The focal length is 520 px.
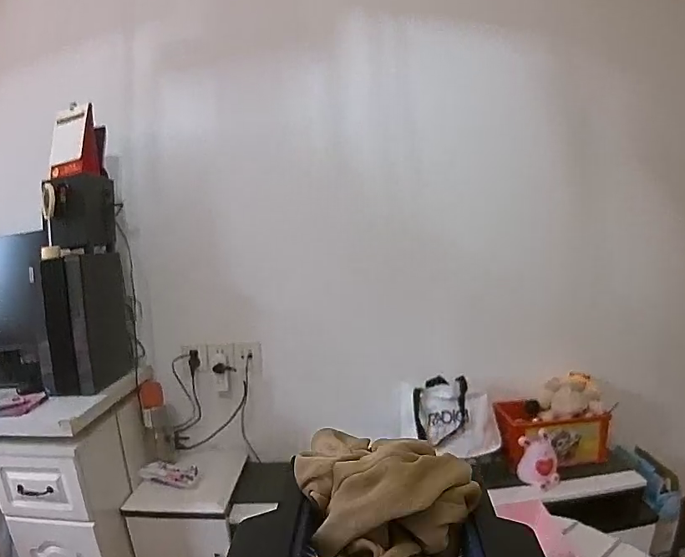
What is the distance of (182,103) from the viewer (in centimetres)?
173.8

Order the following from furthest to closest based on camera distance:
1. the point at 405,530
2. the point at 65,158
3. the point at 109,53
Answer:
1. the point at 109,53
2. the point at 65,158
3. the point at 405,530

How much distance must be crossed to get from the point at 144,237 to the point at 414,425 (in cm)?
112.5

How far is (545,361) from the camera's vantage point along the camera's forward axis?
5.911ft

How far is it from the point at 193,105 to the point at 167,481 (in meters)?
1.246

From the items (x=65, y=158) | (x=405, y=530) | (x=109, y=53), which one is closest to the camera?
(x=405, y=530)

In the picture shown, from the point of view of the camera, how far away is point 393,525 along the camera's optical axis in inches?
3.80

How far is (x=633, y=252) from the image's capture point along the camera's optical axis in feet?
5.834

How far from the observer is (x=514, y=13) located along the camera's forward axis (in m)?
1.733

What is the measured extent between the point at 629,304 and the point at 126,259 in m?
1.855

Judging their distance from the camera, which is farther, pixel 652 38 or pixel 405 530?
pixel 652 38

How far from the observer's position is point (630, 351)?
1798 mm

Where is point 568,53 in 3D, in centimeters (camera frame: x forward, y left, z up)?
(174.2, -82.9, 88.1)

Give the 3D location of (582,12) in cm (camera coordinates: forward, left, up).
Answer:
(173.5, -91.0, 108.4)

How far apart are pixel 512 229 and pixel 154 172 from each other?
126.4 centimetres

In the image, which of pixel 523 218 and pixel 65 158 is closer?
pixel 65 158

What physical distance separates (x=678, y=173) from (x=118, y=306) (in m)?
2.143

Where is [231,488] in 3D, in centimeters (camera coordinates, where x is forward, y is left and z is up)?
(142.8, 33.3, -60.1)

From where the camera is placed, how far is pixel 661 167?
69.51 inches

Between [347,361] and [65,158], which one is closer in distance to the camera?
[65,158]

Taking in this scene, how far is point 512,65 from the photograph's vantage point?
174.4 cm

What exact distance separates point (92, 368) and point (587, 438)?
63.69 inches

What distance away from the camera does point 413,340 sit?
1787 mm
